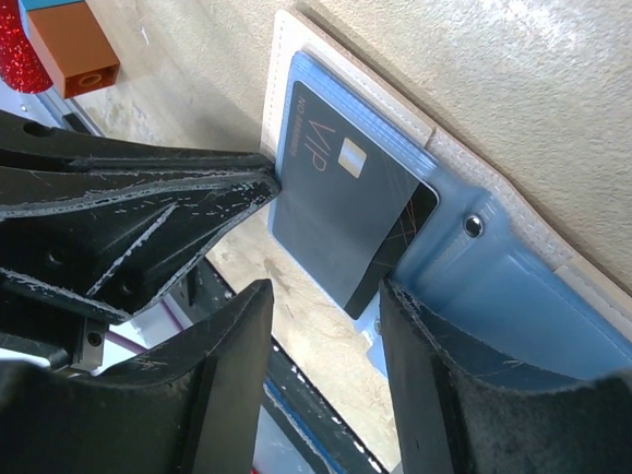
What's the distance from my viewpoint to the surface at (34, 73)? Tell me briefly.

From the viewpoint of this photo, the surface at (34, 73) is 0.336 metres away.

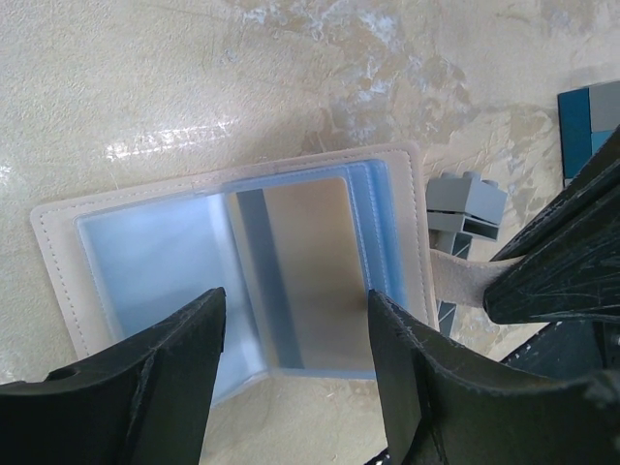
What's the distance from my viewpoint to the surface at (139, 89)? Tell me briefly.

From the viewpoint of this photo, the surface at (139, 89) is 0.148 metres away.

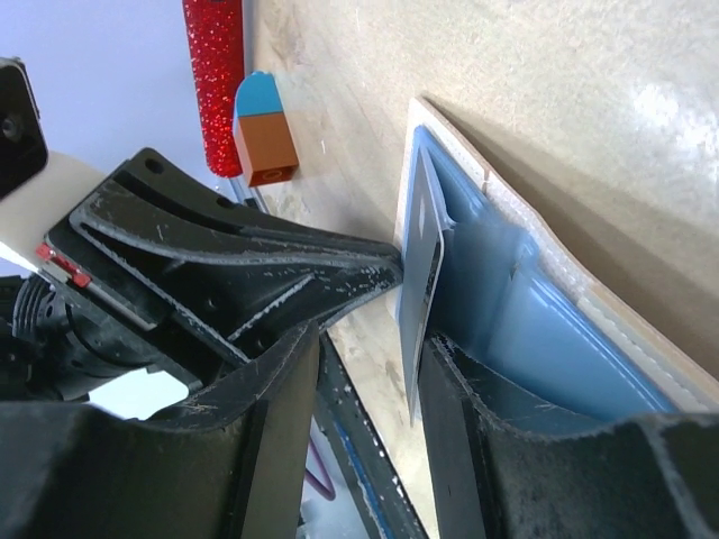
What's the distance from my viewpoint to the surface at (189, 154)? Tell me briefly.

From the viewpoint of this photo, the surface at (189, 154) is 0.590 metres away.

